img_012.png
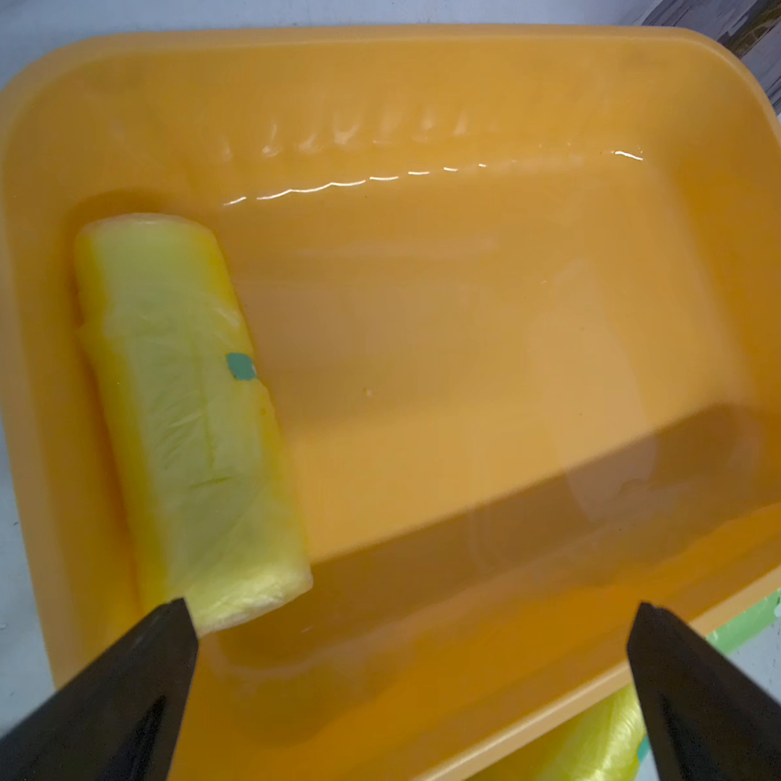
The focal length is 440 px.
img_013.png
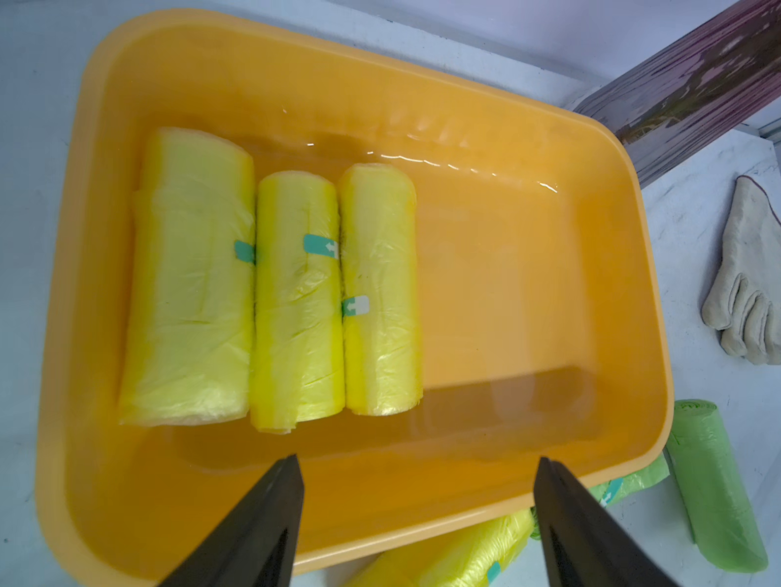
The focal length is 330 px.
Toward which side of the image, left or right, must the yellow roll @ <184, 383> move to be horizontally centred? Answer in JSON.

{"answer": "right"}

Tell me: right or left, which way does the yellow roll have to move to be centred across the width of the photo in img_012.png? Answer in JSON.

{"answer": "right"}

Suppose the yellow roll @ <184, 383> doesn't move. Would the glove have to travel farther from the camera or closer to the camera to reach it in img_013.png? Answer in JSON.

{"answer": "closer"}

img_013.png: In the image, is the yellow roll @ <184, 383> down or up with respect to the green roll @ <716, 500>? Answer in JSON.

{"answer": "up"}

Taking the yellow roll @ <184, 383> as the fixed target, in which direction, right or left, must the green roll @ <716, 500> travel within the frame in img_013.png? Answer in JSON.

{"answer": "left"}

